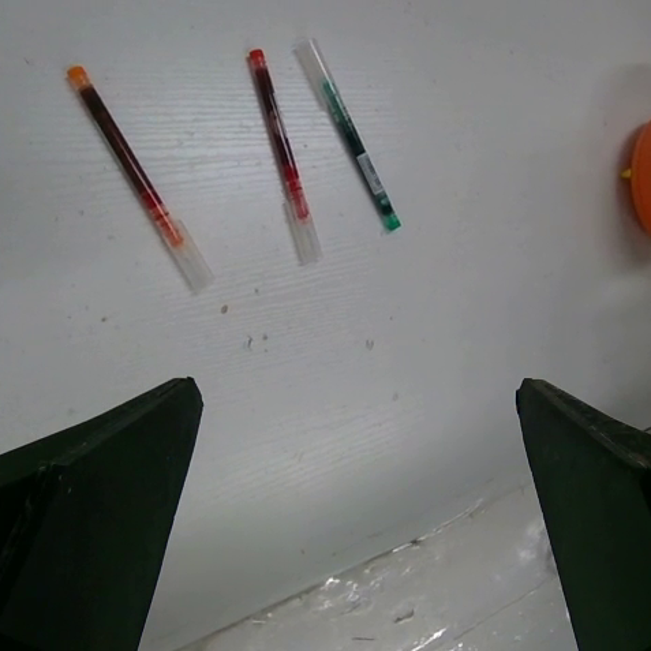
- Is the gripper's right side, from the camera's view, the side facing the green pen at x=310, y=56?
= no
- Does a band rising from the image's bottom edge touch the green pen at x=310, y=56 before it touches the thin red pen at x=300, y=221?
= no
- From the camera's perspective, if the gripper moves sideways to knock the thin red pen at x=300, y=221 aside, is the gripper side closest to the thin red pen at x=300, y=221 its right or left?
= left
